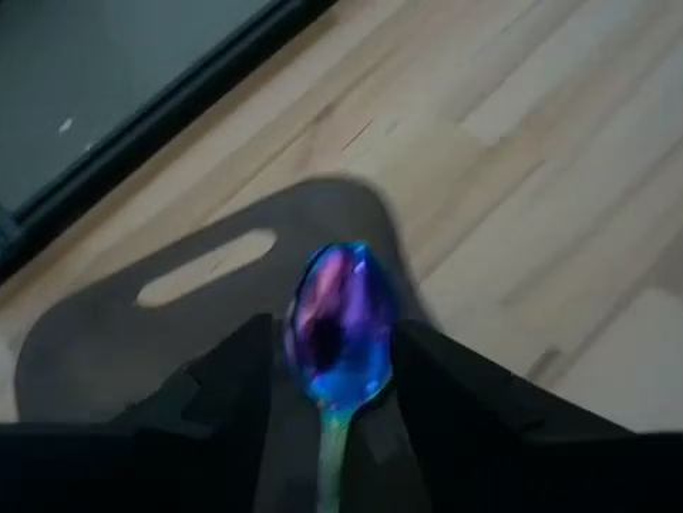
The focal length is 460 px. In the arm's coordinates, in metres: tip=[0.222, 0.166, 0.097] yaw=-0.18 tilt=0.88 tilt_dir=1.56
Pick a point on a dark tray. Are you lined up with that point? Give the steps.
Dark tray: pixel (124, 335)
Spot straight below the gripper: (371, 421)
Gap right in the picture: about -0.125 m
Gap up in the picture: about 0.047 m
Picture right, in the arm's axes = (cos(yaw), sin(yaw)) = (cos(-0.18), sin(-0.18)) = (0.984, -0.179)
Picture up, in the arm's axes = (-sin(yaw), cos(yaw)) = (0.179, 0.984)
Move = gap right * picture right + gap up * picture up = -0.125 * (0.984, -0.179) + 0.047 * (0.179, 0.984) = (-0.115, 0.069) m
Target = tip + move = (0.222, 0.166) + (-0.115, 0.069) = (0.107, 0.235) m
Length of the move = sqrt((-0.115)^2 + 0.069^2) = 0.134 m
Lined up (within 0.02 m)? 0.134 >= 0.02, so no
